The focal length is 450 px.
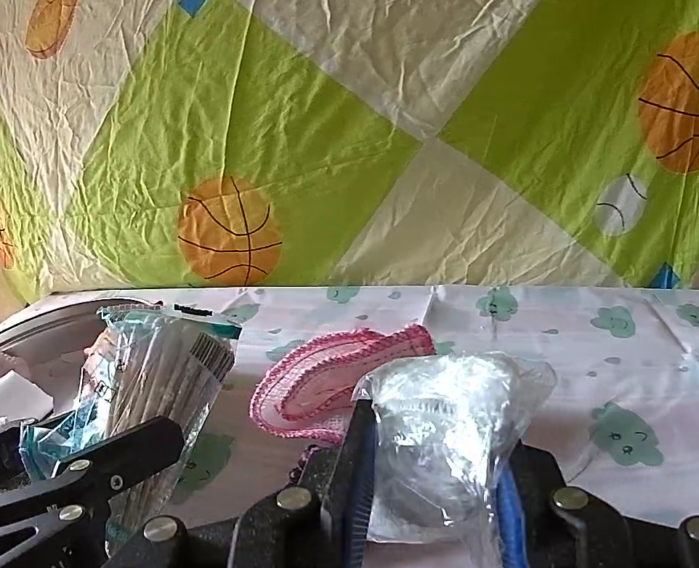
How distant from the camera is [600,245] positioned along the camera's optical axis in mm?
429

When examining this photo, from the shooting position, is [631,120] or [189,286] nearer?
[631,120]

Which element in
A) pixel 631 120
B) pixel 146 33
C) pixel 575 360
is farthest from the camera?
pixel 146 33

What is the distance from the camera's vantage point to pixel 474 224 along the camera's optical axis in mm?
470

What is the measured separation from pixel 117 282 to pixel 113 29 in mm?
364

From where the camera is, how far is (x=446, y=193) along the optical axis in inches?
18.16

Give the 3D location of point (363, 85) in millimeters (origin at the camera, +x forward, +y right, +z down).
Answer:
(421, 8, -201)

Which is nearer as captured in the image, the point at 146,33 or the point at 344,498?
the point at 344,498

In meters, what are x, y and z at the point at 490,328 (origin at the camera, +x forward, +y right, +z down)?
(0.389, 0.127, 0.041)

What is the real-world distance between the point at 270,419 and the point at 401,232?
0.308m

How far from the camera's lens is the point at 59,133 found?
21.07 inches

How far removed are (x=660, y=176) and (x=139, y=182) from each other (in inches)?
24.38

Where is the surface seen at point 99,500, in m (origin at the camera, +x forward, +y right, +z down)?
(0.101, -0.074, 0.058)

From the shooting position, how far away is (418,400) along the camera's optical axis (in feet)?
0.353

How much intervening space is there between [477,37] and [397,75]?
0.290ft

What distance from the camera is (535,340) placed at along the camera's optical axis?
0.354 m

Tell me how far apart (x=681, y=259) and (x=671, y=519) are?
1.186 feet

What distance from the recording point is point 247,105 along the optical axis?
456mm

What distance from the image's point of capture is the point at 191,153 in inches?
19.44

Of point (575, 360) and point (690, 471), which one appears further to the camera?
point (575, 360)

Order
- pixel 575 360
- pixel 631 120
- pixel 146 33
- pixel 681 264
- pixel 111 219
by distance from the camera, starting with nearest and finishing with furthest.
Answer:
pixel 575 360
pixel 631 120
pixel 681 264
pixel 146 33
pixel 111 219

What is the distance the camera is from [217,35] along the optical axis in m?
0.435

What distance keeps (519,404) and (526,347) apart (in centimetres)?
27.8
